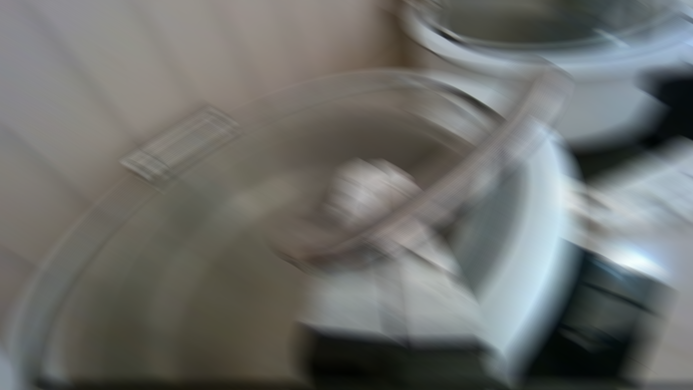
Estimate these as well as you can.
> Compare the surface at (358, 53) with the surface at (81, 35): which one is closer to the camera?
The surface at (81, 35).
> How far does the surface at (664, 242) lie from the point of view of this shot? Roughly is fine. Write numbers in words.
Three hundred seventeen millimetres.
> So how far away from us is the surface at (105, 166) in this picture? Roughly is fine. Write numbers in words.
Three hundred sixty-three millimetres.
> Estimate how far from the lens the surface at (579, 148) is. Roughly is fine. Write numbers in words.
Four hundred thirteen millimetres.
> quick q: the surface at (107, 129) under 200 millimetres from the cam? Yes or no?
No.
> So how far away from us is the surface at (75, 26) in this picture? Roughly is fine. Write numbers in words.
Three hundred nine millimetres.
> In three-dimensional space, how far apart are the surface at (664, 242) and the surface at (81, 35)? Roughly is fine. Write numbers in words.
Five hundred sixty-two millimetres.
